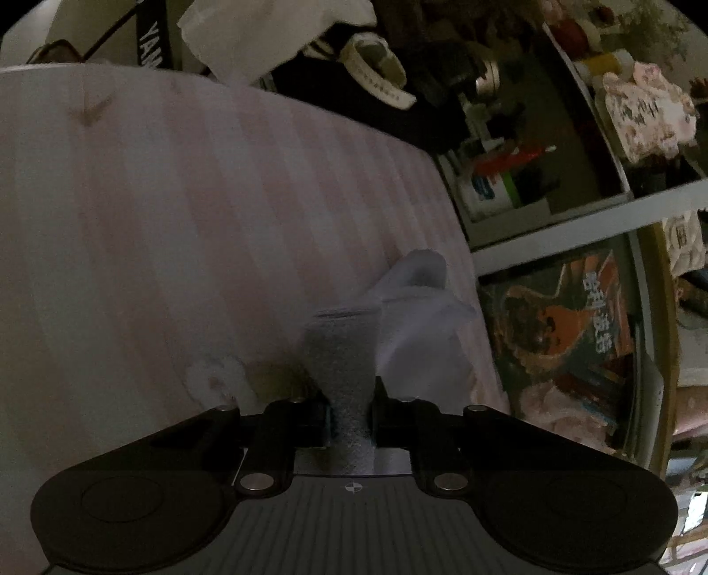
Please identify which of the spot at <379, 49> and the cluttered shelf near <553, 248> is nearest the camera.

The spot at <379, 49>

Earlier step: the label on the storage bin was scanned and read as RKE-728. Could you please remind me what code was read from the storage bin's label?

It was RKE-728.

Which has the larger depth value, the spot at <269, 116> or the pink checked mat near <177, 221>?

The spot at <269, 116>

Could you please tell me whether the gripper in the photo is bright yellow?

No, the gripper is black.

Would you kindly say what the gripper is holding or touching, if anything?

The gripper is pinching a piece of pale grey fabric between its fingers.

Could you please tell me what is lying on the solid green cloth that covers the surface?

The cloth is pink-and-white striped, not green.

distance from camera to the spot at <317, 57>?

23.7 centimetres

